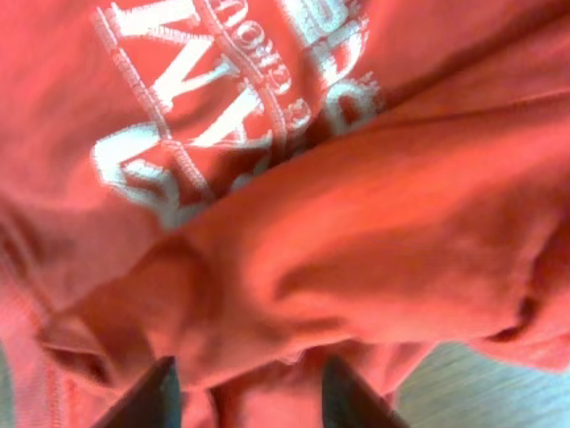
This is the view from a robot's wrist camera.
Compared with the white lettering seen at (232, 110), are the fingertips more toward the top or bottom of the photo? bottom
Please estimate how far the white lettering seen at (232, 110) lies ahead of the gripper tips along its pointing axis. around 6.2 cm
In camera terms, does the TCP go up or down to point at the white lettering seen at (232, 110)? up
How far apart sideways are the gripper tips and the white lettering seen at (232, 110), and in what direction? left 0.6 cm
